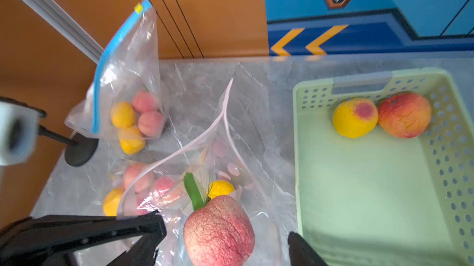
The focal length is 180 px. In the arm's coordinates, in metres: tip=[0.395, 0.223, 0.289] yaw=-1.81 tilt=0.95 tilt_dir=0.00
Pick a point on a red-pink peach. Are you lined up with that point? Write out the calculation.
Red-pink peach: at (220, 240)
Going straight down, the gripper lands at: (248, 240)
Error right in the image ≈ -0.022 m
Error up in the image ≈ 0.000 m
Image right, in the arm's axes = (cos(yaw), sin(yaw)) = (cos(-1.81), sin(-1.81)) = (-0.237, -0.972)
Image up, in the arm's axes = (-sin(yaw), cos(yaw)) = (0.972, -0.237)
Move = error right · image right + error up · image up = -0.022 · (-0.237, -0.972) + 0.000 · (0.972, -0.237) = (0.005, 0.021) m
Goal = tip + move = (0.395, 0.223) + (0.005, 0.021) = (0.400, 0.244) m
Distance to move = √(0.005² + 0.021²) = 0.022 m
Lined up (within 0.02 m)? 0.022 ≥ 0.02, so no
